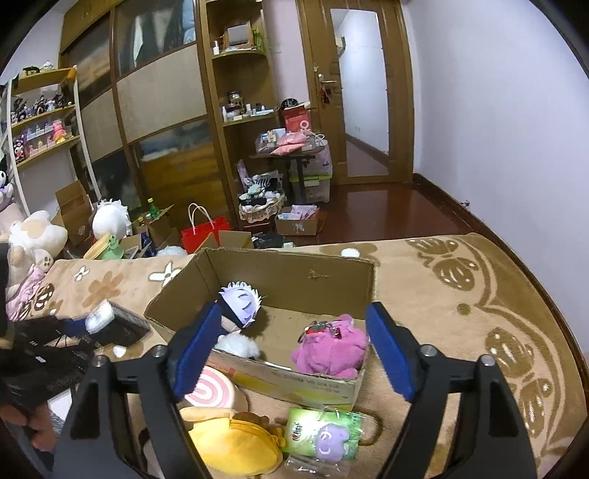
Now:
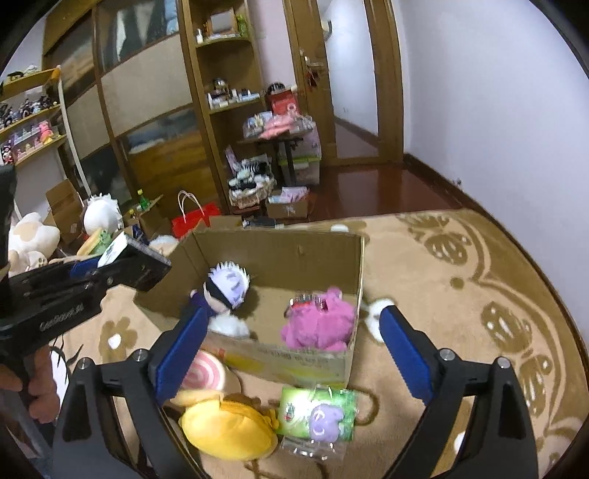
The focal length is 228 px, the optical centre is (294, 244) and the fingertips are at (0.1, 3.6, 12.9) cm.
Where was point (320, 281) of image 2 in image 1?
[330, 305]
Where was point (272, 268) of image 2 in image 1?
[284, 290]
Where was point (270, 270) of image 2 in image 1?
[281, 292]
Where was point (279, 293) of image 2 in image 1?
[289, 315]
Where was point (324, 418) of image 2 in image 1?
[331, 438]
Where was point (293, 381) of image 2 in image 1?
[301, 402]
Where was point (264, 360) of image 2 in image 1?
[275, 381]
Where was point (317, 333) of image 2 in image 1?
[330, 360]
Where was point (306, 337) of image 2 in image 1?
[319, 363]
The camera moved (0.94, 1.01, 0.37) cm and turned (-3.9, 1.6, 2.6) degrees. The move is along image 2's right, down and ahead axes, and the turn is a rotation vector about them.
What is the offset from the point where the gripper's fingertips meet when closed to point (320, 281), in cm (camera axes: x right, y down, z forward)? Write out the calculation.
Same point in image 1: (330, 305)
Lens distortion: small
Without the rotation = (330, 305) rotated by (3.9, -1.6, -2.6) degrees = (325, 287)
Shift in y = 287 - 281 = 6 px, too small to triangulate
Depth by eye: about 30.4 cm
Right of the camera = (x - centre x) * depth / focal length = (320 - 294) * 30.4 / 228 = 3.5 cm
Down from the camera = (y - centre y) * depth / focal length = (281 - 244) * 30.4 / 228 = 4.9 cm
From the fingertips = (right, down, depth) - fingertips = (3.5, 4.9, 30.4) - (0.1, 3.6, 12.9) = (3.4, 1.3, 17.5) cm
If I closed now, would that point be between the fingertips? no
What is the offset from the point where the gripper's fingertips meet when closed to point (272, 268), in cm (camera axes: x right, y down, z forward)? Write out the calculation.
Same point in image 1: (284, 290)
Lens distortion: small
Without the rotation = (284, 290) rotated by (3.9, -1.6, -2.6) degrees = (279, 275)
Shift in x = 279 - 272 = 7 px, too small to triangulate
Depth by eye: about 31.2 cm
Right of the camera = (x - centre x) * depth / focal length = (272 - 294) * 31.2 / 228 = -3.0 cm
Down from the camera = (y - centre y) * depth / focal length = (268 - 244) * 31.2 / 228 = 3.3 cm
From the fingertips = (right, down, depth) - fingertips = (-3.0, 3.3, 31.2) - (0.1, 3.6, 12.9) = (-3.1, -0.3, 18.3) cm
If I closed now, would that point be between the fingertips? no
